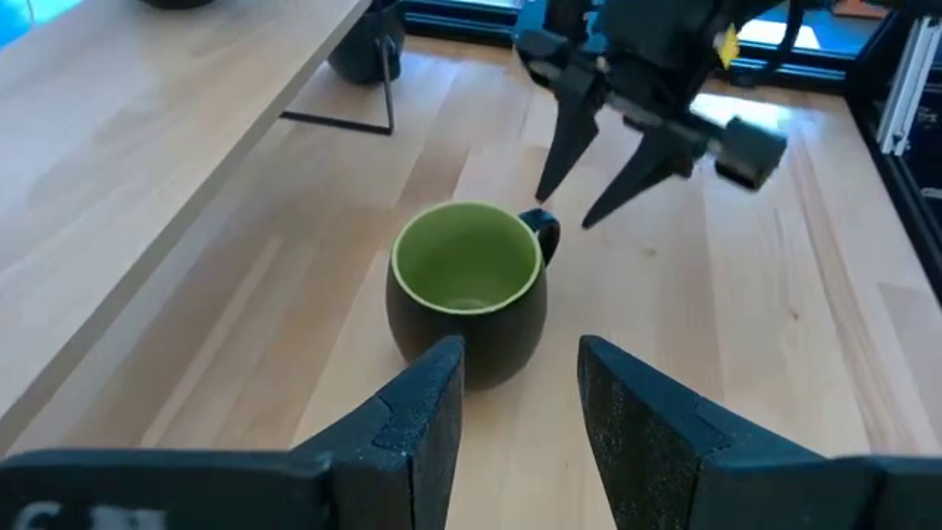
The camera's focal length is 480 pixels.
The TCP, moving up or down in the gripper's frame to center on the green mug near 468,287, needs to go 6.7 cm down.
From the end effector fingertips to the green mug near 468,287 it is 21.8 cm.
